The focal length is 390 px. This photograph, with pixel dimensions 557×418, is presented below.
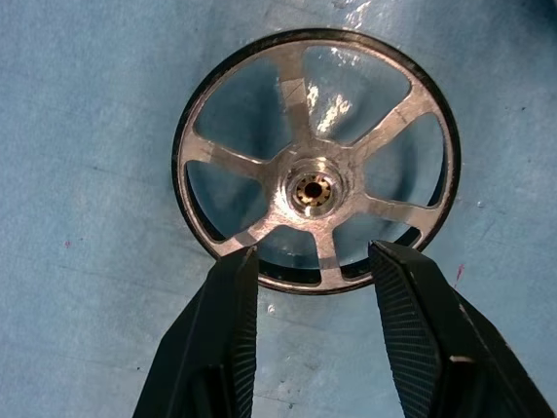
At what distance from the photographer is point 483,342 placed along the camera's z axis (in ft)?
0.21

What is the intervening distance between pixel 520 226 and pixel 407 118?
3.09 inches

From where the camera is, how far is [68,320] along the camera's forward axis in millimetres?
145

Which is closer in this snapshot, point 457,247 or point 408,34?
point 408,34

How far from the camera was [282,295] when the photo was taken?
0.15 m

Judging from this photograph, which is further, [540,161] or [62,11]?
[540,161]

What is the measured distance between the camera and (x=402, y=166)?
0.13 metres

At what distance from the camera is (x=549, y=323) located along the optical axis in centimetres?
16.0

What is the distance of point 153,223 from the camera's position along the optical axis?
0.14 m

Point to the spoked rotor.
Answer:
(316,164)

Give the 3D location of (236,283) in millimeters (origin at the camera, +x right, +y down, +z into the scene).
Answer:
(-9, 16, 84)

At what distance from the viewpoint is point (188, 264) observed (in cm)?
14.2

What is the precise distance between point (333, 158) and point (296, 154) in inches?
0.41

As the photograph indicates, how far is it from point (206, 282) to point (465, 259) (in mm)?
109

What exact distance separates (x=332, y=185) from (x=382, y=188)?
3.3cm

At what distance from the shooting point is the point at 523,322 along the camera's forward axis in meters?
0.16

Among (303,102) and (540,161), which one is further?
(540,161)

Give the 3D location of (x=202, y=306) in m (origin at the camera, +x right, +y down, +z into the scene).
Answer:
(-0.015, 0.019, 0.076)
